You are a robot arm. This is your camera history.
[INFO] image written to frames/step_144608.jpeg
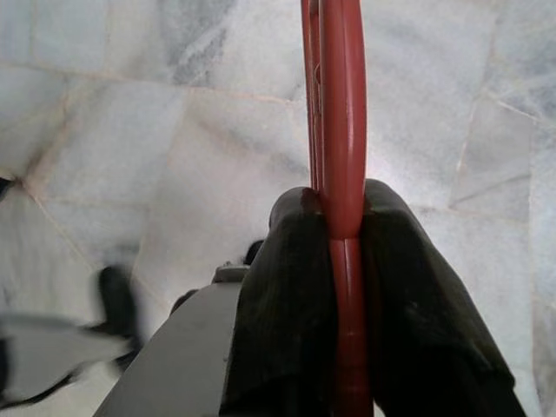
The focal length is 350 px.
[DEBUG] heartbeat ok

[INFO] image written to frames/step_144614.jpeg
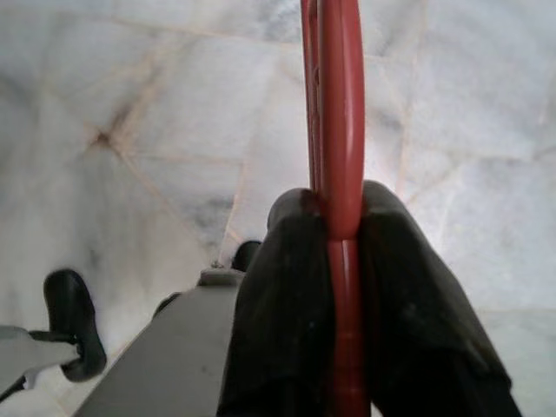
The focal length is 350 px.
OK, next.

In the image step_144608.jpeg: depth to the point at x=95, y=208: 644 millimeters
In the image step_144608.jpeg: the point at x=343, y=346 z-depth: 65 millimeters
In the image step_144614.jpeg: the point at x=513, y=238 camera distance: 649 millimeters
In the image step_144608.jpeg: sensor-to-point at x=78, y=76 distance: 641 millimeters
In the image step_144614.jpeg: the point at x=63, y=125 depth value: 626 millimeters
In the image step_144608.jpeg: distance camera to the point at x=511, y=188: 622 millimeters
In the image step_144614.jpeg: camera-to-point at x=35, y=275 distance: 622 millimeters
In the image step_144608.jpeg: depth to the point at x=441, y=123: 622 millimeters
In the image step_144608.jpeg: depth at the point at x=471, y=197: 623 millimeters
